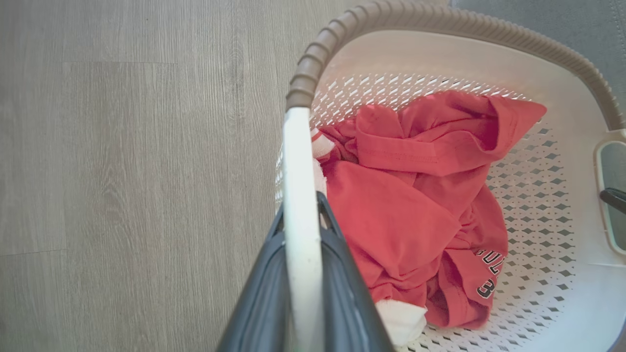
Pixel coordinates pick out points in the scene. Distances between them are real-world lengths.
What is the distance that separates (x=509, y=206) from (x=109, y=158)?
56.5 cm

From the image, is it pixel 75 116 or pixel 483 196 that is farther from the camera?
pixel 75 116

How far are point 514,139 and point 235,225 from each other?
40.5 centimetres

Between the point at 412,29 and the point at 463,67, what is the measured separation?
0.206ft

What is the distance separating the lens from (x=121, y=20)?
16.22 inches

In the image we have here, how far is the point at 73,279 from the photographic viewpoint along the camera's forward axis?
35.3cm

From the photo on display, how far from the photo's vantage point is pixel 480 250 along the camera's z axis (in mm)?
236

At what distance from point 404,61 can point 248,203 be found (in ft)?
1.179

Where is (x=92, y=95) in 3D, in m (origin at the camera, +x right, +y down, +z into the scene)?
(-0.367, -0.121, 0.388)

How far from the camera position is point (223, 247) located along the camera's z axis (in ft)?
1.368

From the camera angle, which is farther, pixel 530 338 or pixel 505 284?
pixel 505 284

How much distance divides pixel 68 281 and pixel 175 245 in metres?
0.162

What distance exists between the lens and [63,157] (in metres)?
0.368

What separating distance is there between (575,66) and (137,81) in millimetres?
562

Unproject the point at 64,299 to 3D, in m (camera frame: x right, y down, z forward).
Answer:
(-0.381, 0.207, 0.346)

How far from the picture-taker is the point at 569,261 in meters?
0.203

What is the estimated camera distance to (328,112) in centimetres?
18.3

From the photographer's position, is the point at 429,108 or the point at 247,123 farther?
the point at 247,123

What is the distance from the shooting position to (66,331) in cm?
34.1

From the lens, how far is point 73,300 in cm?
34.9

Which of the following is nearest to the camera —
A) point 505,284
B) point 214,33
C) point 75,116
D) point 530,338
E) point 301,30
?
point 530,338

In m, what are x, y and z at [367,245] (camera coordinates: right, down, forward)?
(0.041, 0.058, 0.175)

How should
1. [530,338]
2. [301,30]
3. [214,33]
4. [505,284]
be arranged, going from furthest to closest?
1. [301,30]
2. [214,33]
3. [505,284]
4. [530,338]
